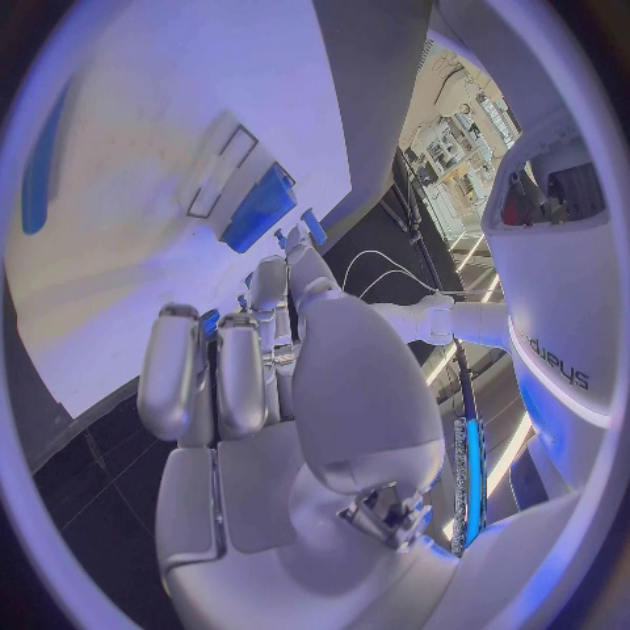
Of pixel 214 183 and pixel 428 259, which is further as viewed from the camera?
pixel 428 259

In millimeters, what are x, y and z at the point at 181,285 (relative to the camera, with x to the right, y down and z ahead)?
(-131, -23, 153)

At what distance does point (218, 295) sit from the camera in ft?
0.81

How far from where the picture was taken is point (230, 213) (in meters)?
0.11

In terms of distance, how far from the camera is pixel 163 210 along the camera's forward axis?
0.258 feet

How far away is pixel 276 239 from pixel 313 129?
0.14m

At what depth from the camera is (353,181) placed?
0.27 meters

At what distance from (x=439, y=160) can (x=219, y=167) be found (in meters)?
3.59

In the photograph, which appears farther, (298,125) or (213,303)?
(213,303)

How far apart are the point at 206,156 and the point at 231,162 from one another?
15mm

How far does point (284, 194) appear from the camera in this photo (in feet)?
0.36

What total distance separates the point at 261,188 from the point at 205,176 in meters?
0.04

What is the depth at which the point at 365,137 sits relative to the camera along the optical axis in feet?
0.56

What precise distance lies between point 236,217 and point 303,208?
0.13 meters

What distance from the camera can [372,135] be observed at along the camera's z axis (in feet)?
0.58

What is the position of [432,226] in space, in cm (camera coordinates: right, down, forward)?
(104.9, -59.5, 121.4)

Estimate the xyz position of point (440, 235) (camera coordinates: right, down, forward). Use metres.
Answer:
(1.126, -0.538, 1.210)

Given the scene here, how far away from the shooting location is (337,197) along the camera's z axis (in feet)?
0.91

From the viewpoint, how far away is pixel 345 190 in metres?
0.28

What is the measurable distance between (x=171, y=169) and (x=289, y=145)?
0.285 feet

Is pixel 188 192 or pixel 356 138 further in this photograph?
pixel 356 138

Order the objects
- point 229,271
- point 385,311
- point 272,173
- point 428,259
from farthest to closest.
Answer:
point 428,259 → point 385,311 → point 229,271 → point 272,173

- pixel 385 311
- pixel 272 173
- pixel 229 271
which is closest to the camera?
pixel 272 173
